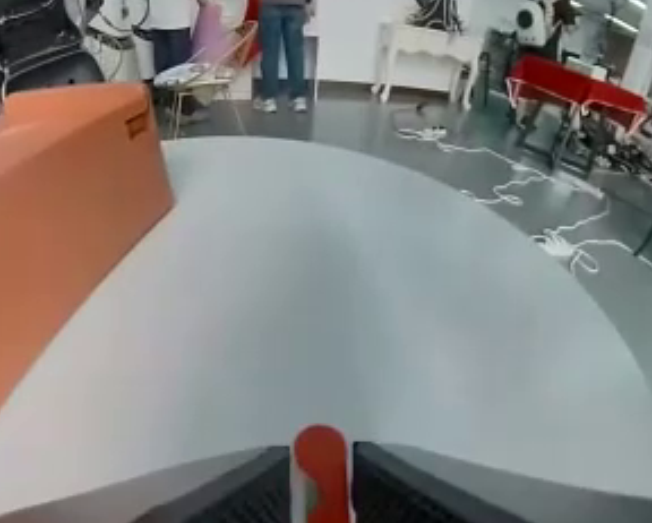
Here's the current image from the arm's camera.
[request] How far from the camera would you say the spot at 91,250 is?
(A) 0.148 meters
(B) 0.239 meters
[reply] A
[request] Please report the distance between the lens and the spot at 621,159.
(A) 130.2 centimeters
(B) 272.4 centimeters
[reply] B
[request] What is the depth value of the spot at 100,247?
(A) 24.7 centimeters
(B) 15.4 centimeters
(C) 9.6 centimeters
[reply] B
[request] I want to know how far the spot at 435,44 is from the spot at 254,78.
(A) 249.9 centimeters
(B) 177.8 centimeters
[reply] B
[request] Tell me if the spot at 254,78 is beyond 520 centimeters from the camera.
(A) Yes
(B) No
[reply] B
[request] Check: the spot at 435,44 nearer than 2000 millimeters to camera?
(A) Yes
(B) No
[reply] B
